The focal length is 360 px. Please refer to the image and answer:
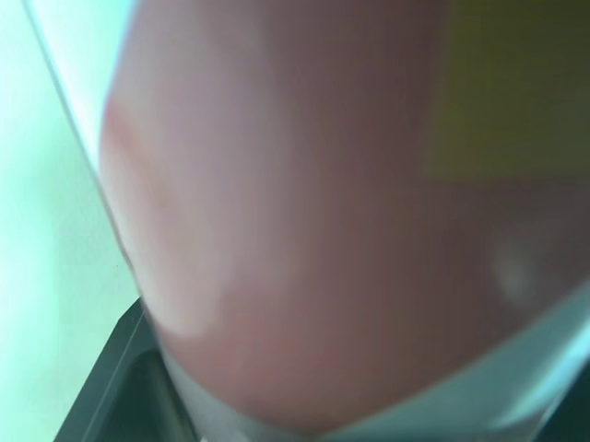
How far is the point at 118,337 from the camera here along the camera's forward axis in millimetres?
70

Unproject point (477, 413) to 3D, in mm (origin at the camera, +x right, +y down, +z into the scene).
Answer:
(47, 52, 94)

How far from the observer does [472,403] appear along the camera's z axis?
0.100 m

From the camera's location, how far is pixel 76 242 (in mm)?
143

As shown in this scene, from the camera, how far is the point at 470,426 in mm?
90

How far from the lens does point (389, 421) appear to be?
0.100 metres

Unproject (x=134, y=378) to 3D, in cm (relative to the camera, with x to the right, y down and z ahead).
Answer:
(-2.9, 2.8, 6.2)

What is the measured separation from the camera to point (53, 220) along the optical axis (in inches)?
5.76

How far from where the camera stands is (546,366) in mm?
106

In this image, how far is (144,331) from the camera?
0.228ft

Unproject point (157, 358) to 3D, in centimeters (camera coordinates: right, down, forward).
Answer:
(-2.6, 2.6, 6.7)

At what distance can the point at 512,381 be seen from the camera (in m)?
0.090
